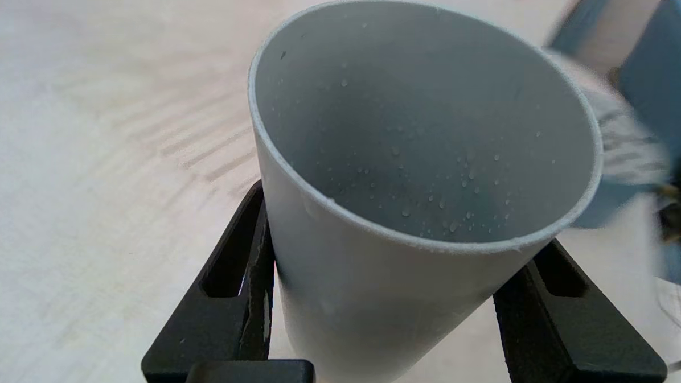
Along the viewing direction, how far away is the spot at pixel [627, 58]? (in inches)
around 37.2 in
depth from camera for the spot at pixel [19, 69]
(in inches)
around 12.2 in
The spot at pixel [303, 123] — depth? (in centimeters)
around 11.7 cm
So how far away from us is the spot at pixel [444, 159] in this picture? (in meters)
around 0.129 m
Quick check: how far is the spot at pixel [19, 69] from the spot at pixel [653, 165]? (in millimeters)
around 508 mm
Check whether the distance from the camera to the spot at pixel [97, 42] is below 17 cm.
no
